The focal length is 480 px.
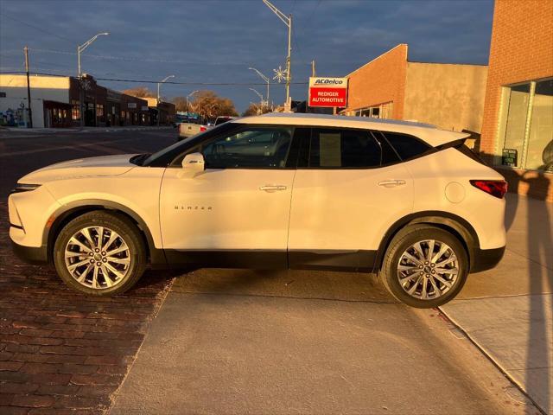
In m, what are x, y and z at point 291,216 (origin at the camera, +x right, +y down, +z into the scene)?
(0.14, 0.09, 4.52)

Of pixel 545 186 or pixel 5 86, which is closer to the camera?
pixel 545 186

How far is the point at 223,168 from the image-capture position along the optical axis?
4602mm

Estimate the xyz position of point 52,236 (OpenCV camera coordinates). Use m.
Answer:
(-2.15, 0.28, 4.57)

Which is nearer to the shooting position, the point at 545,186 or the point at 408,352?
the point at 408,352

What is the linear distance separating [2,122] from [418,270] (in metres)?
58.1

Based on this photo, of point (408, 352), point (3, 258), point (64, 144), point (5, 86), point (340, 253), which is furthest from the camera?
point (5, 86)

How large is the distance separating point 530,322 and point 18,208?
498 cm

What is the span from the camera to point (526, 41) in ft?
37.9

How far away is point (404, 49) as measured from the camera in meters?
19.2

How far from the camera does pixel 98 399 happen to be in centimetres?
306

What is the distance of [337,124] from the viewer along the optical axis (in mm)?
4773

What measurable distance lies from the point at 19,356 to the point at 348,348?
2.52 m

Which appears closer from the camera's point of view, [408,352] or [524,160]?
[408,352]

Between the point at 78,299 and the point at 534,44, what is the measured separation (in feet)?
37.3

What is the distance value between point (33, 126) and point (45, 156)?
4302 cm

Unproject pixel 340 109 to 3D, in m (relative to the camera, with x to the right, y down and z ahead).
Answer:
(4.79, -7.30, 35.47)

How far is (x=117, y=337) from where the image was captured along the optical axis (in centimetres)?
389

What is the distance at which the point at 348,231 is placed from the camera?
4.57 meters

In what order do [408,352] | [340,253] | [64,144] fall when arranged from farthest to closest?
1. [64,144]
2. [340,253]
3. [408,352]

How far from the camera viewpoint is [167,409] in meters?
3.01

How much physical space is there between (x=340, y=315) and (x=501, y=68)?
1089cm

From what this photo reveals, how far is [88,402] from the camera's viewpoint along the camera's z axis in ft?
9.95
